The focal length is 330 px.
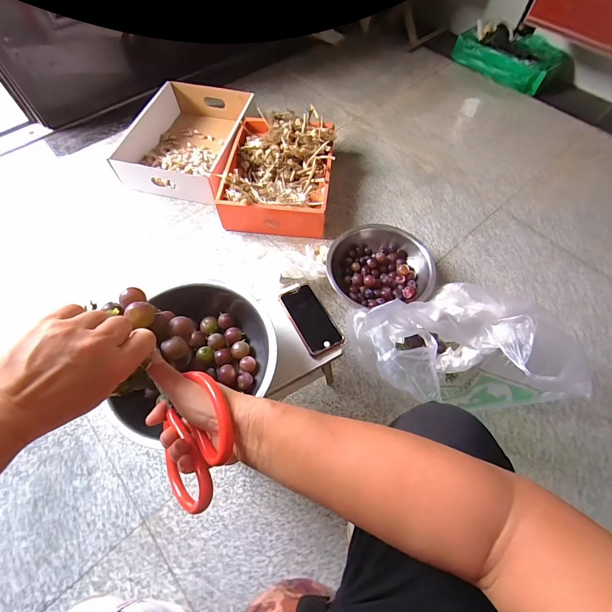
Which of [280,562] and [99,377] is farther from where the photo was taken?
[280,562]

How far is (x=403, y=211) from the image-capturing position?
3.303 feet

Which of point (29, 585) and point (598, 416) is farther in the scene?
point (598, 416)

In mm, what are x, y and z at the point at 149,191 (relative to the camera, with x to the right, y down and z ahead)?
(-491, -358, 1022)

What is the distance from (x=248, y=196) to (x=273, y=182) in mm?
128

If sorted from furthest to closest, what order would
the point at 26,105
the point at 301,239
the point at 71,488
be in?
the point at 26,105 → the point at 301,239 → the point at 71,488

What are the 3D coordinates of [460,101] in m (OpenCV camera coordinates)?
(0.603, -0.795, 1.270)

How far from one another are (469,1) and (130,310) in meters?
2.031

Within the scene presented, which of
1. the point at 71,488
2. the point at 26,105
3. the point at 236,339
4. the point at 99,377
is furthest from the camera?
the point at 26,105

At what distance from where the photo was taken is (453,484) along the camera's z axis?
205 millimetres

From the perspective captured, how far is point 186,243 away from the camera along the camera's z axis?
3.141ft

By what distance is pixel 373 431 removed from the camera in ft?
0.809

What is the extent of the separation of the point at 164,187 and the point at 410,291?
802mm

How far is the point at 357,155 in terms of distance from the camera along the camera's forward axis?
1134 millimetres

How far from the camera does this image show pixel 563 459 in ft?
2.187

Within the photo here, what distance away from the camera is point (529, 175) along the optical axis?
1.118 metres

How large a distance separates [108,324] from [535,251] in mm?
1063

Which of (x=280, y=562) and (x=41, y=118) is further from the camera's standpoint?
(x=41, y=118)

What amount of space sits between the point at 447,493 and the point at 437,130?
134.8cm

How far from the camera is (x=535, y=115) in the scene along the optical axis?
1.232 metres

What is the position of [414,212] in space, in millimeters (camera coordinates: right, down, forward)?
(334, -289, 1005)

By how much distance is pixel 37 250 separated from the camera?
38.22 inches

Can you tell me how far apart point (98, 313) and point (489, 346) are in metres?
0.674
